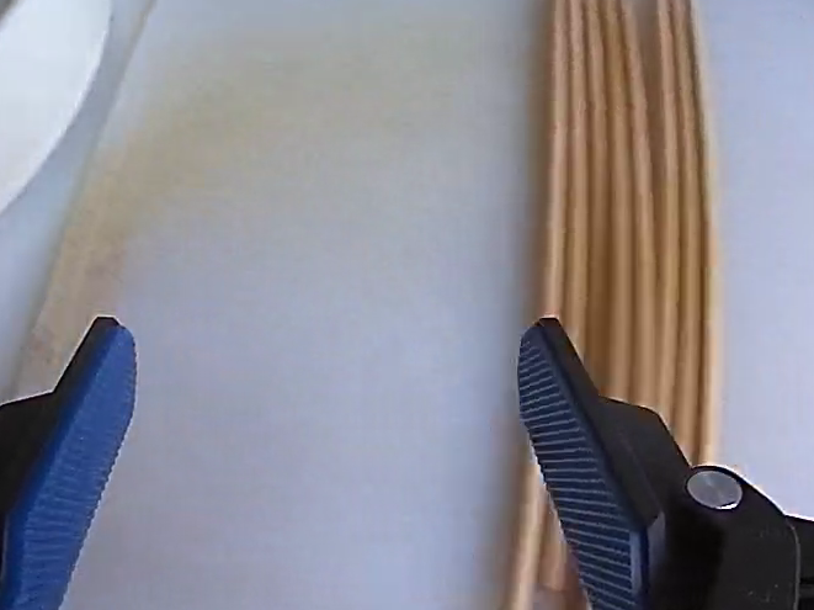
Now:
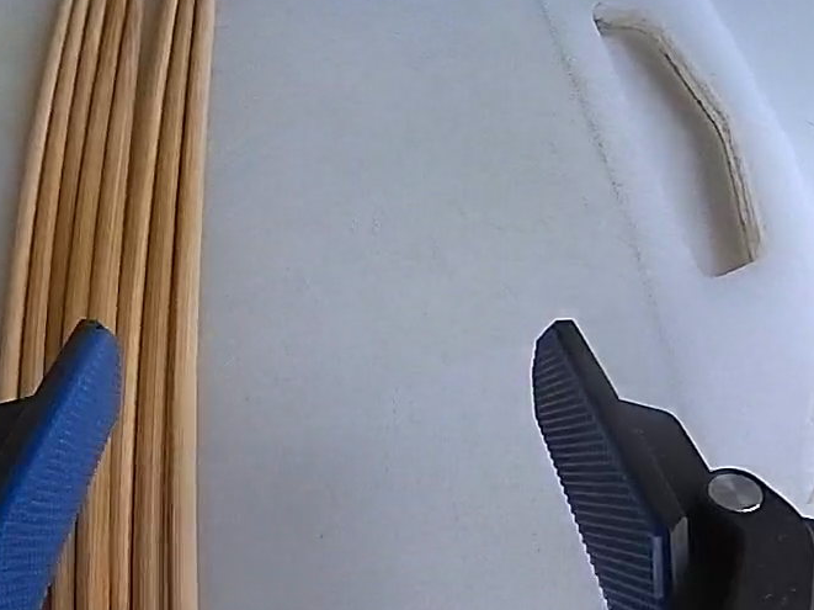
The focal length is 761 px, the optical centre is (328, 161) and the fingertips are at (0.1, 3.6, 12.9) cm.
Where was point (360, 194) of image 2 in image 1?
out of view
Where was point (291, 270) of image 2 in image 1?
[786, 318]
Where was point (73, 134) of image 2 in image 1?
[593, 164]
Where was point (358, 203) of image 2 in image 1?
out of view
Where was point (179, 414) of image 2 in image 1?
[707, 427]
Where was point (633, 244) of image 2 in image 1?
out of view
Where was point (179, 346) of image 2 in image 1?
[708, 375]
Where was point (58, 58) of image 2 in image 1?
[563, 78]
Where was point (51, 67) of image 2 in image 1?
[557, 86]
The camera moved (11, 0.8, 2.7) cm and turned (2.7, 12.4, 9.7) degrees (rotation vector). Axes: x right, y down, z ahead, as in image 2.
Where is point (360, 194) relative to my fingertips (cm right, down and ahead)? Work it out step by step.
Same point in image 1: out of view, so can't triangulate
Depth ≈ 20.5 cm
Right of the camera = (x − centre x) × depth / focal length = (360 − 328) × 20.5 / 761 = 0.9 cm
Down from the camera = (y − centre y) × depth / focal length = (194 − 161) × 20.5 / 761 = 0.9 cm
Offset = (right, down, depth) − fingertips = (0.9, 0.9, 20.5) − (0.1, 3.6, 12.9) = (0.8, -2.7, 7.6) cm
Between the fingers? no
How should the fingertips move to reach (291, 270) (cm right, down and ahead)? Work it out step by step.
Same point in image 1: (786, 318)
Lens distortion: too large to triangulate
Depth ≈ 19.4 cm
Right of the camera = (x − centre x) × depth / focal length = (291 − 328) × 19.4 / 761 = -0.9 cm
Down from the camera = (y − centre y) × depth / focal length = (270 − 161) × 19.4 / 761 = 2.8 cm
Offset = (right, down, depth) − fingertips = (-0.9, 2.8, 19.4) − (0.1, 3.6, 12.9) = (-1.0, -0.8, 6.5) cm
Between the fingers? no
